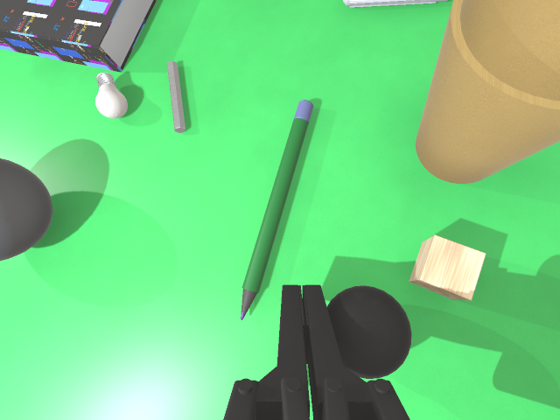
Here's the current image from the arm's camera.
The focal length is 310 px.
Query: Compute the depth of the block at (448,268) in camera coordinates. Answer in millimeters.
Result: 154 mm
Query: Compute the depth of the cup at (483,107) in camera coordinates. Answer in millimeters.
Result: 112 mm
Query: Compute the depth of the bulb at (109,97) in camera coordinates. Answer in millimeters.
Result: 223 mm
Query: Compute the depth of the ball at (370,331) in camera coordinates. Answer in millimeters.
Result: 135 mm
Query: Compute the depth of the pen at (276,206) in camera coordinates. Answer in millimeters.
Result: 191 mm
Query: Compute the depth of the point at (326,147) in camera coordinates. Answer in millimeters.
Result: 207 mm
